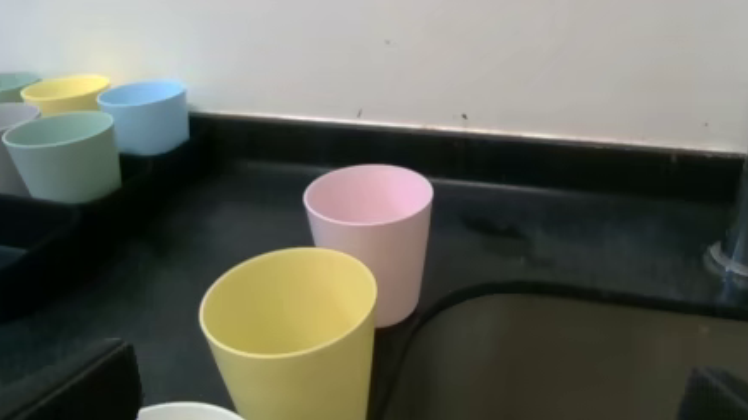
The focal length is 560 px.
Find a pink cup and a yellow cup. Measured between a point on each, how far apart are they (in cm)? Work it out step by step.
Pink cup: at (368, 200), depth ≈ 36.0 cm
Yellow cup: at (287, 308), depth ≈ 28.4 cm
Gap in the image plane ≈ 6.4 cm
Depth gap = 36.0 - 28.4 = 7.6 cm
Distance = √(gap in the image plane² + depth gap²) = √(6.4² + 7.6²) = 9.9 cm
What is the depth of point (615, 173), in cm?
48.1
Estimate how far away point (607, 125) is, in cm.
48.0
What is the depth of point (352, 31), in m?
0.497
